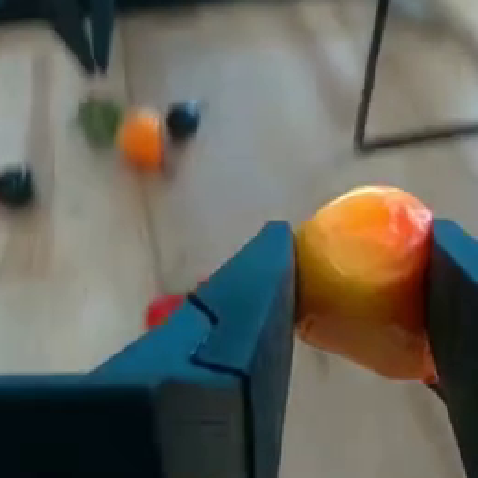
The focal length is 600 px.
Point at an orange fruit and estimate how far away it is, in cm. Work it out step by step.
Location: (366, 261)
Edges: (362, 187), (366, 368)
Span in the image = √((366 − 362)² + (368 − 187)²) = 181 px
Physical span ≈ 3.1 cm
Depth = focal length × physical span / span in the image = 600 × 3.1 / 181 = 10.3 cm
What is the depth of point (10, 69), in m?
0.47
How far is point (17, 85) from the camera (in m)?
0.46
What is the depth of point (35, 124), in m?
0.42
